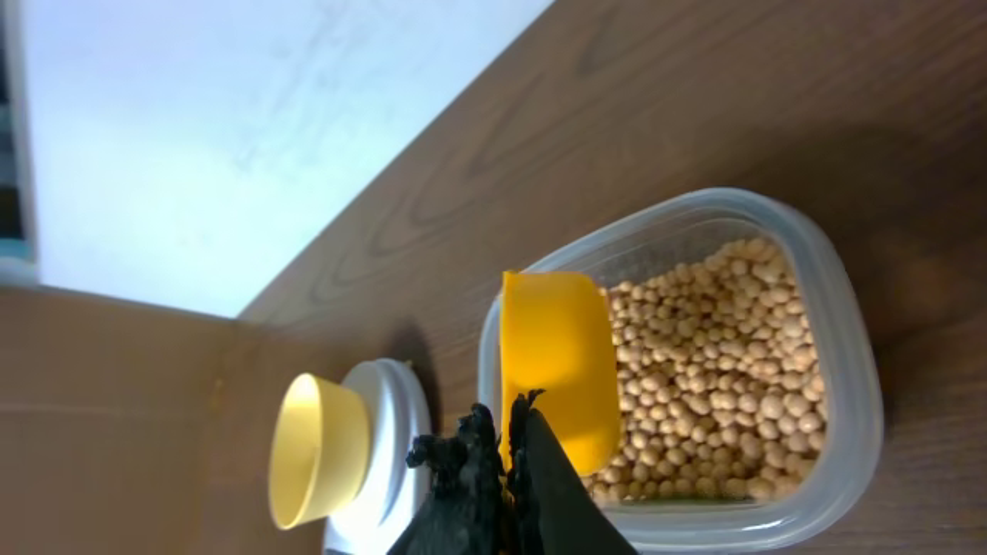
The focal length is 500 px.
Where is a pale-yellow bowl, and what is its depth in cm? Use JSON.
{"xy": [333, 440], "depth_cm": 37.1}
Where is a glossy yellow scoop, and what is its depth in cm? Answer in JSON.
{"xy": [557, 347], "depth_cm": 12.6}
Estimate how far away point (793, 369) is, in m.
0.170
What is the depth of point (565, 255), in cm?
22.4
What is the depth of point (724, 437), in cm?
17.5
